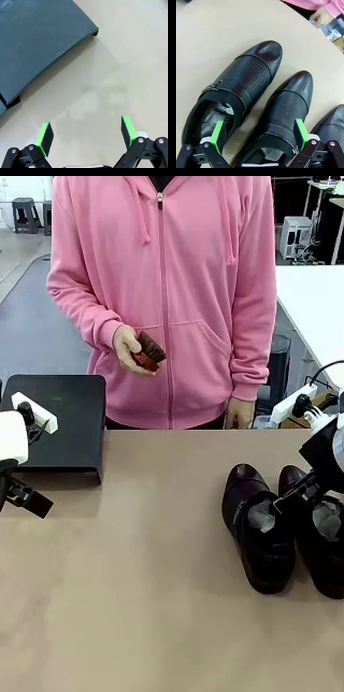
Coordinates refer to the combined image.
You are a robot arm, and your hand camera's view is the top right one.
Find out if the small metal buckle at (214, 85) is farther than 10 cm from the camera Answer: yes
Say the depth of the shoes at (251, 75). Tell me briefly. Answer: I'd say 20.6 cm.
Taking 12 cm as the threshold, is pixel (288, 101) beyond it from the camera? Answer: yes
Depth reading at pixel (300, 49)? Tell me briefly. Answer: It's about 30.1 cm away.
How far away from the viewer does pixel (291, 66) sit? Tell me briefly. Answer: Estimated at 28.9 cm.
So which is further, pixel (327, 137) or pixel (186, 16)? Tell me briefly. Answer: It would be pixel (186, 16).
